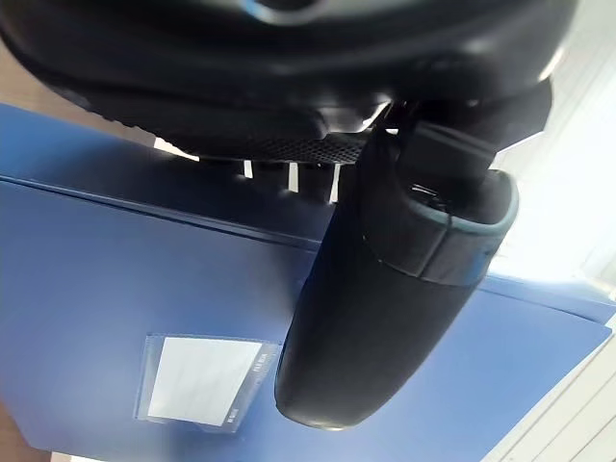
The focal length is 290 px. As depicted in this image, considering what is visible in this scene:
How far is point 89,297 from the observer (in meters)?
0.105

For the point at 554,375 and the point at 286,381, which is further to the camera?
the point at 554,375

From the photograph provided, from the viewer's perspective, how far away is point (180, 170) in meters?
0.102

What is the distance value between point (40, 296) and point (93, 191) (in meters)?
0.054

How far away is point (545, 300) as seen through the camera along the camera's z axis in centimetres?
12.7

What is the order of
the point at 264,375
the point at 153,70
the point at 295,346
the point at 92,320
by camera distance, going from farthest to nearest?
the point at 264,375 → the point at 92,320 → the point at 295,346 → the point at 153,70

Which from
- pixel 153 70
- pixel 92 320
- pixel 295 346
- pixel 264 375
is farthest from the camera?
pixel 264 375

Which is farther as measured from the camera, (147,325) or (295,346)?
(147,325)

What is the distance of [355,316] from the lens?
2.44 inches

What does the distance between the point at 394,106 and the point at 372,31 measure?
16mm

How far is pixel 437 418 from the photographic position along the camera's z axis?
0.519 feet

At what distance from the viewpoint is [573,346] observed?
144mm

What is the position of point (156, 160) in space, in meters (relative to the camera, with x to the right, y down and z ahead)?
(-0.059, -0.031, 0.104)

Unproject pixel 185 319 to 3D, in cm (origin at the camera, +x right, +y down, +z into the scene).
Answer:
(-5.2, 2.9, 11.2)

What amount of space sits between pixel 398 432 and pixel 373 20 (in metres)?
0.188

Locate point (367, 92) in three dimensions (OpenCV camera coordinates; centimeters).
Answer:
(0.8, -2.5, 4.8)

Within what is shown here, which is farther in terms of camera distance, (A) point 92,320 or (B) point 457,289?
(A) point 92,320

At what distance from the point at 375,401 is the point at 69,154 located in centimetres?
12.1

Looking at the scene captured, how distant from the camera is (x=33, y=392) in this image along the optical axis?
13.7 cm

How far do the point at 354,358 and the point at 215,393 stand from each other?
105 millimetres

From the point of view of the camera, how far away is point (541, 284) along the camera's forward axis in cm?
12.6

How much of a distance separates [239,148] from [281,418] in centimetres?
13.8

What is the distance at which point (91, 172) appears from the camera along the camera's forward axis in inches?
3.54
